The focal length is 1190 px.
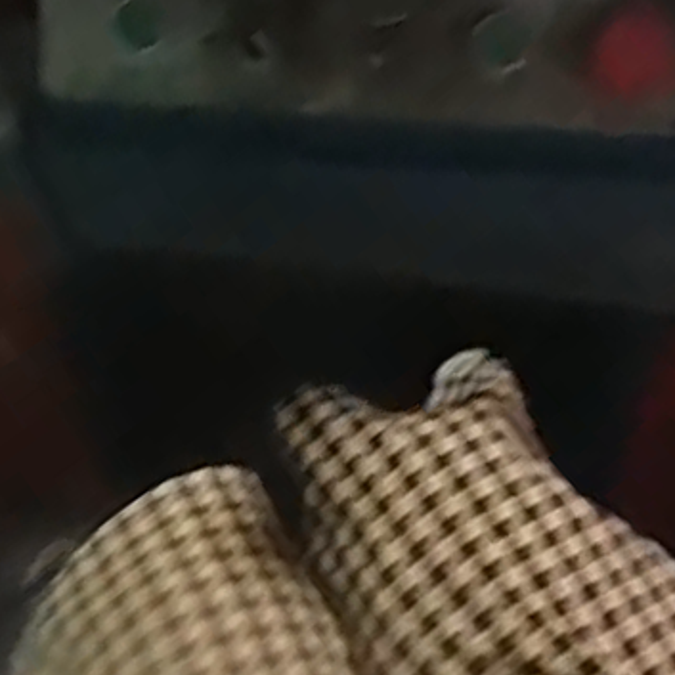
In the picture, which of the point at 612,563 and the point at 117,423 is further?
the point at 117,423

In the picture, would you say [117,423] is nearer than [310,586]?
No

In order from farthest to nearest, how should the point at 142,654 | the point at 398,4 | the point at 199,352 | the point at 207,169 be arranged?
the point at 199,352 > the point at 207,169 > the point at 398,4 > the point at 142,654

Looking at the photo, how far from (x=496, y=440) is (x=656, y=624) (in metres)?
0.087

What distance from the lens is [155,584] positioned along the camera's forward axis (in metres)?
0.446

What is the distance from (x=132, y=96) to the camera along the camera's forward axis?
61.3cm

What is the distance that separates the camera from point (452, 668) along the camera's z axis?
42.4cm

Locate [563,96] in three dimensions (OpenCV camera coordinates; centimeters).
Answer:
(11.2, -12.1, 61.3)

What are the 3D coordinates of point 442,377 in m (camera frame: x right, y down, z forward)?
(0.046, 0.018, 0.540)

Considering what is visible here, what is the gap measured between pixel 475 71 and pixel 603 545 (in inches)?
10.61

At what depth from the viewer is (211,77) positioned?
1.986 ft

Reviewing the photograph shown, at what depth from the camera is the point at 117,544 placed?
0.467 metres

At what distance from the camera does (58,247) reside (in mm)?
678

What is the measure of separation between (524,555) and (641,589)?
0.153ft

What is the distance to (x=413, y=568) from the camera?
440mm

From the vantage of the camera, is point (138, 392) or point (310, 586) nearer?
point (310, 586)

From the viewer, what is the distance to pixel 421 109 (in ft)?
2.083

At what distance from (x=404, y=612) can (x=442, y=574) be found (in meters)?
0.020

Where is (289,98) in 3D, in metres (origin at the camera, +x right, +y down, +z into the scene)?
(-0.025, -0.121, 0.607)

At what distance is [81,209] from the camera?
0.667 m

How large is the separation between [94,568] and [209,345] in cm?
25.7

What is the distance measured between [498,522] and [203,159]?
28.5cm

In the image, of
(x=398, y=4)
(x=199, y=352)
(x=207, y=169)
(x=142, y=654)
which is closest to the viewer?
(x=142, y=654)
